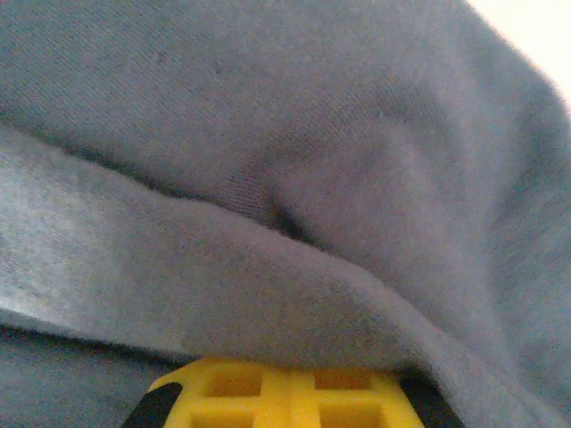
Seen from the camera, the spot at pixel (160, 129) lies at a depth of 0.072 m.
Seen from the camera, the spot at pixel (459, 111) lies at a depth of 0.083 m.
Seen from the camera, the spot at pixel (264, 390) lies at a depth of 0.062 m.
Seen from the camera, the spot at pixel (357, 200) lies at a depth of 0.078 m.
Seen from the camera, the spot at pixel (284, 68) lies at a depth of 0.076 m.
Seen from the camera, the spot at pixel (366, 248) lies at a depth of 0.077 m.
